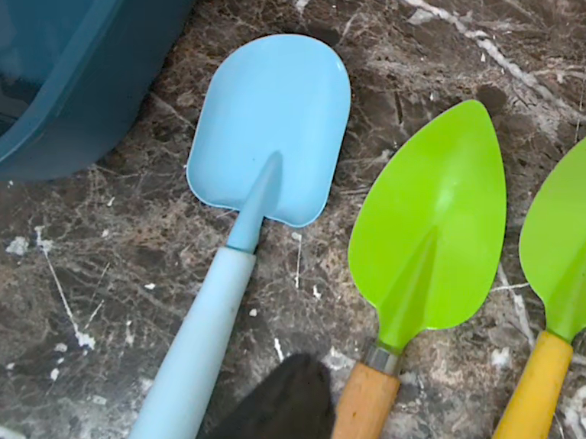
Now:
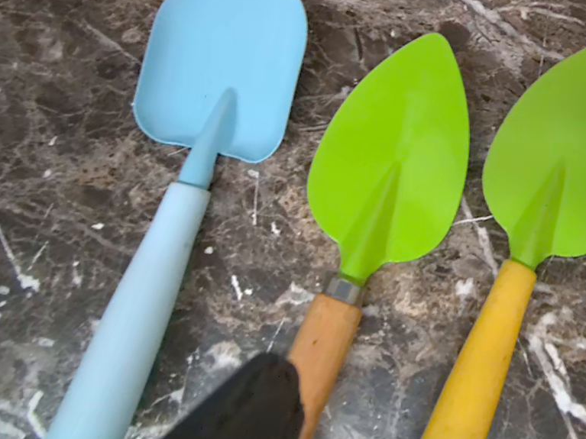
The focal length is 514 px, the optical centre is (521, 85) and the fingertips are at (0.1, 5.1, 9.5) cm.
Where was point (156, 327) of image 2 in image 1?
[203, 391]
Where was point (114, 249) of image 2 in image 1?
[165, 309]
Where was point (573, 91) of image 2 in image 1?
out of view
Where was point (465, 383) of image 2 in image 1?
out of view
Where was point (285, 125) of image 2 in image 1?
[328, 189]
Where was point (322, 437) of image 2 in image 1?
out of view
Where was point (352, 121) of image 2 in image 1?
[392, 186]
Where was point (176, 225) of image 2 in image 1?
[224, 289]
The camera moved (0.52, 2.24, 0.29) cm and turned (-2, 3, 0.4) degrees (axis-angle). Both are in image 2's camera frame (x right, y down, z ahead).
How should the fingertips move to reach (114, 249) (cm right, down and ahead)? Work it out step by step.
Match in image 1: (165, 309)
Lens distortion: small, but non-square pixels can throw off triangulation
Depth ≈ 23.7 cm
Right of the camera ≈ -18.8 cm
Down from the camera ≈ 7.1 cm
Offset = (right, down, depth) - fingertips = (-18.8, 7.1, 23.7) - (0.1, 5.1, 9.5) = (-18.9, 2.0, 14.2) cm
Between the fingers? no
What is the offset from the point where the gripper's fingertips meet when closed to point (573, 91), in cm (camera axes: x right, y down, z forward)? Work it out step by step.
Match in image 1: out of view, so can't triangulate
Depth ≈ 25.8 cm
Right of the camera = (x - centre x) * depth / focal length = (573 - 521) * 25.8 / 514 = 2.6 cm
Down from the camera = (y - centre y) * depth / focal length = (91 - 85) * 25.8 / 514 = 0.3 cm
Offset = (right, down, depth) - fingertips = (2.6, 0.3, 25.8) - (0.1, 5.1, 9.5) = (2.5, -4.8, 16.3) cm
Between the fingers? no
